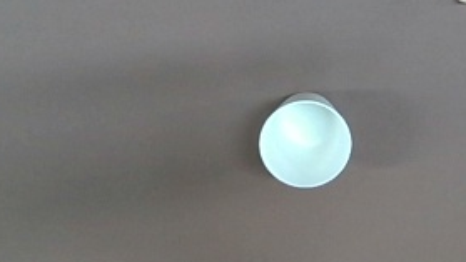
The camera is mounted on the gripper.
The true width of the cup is 76 mm.
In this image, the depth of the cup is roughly 578 mm.
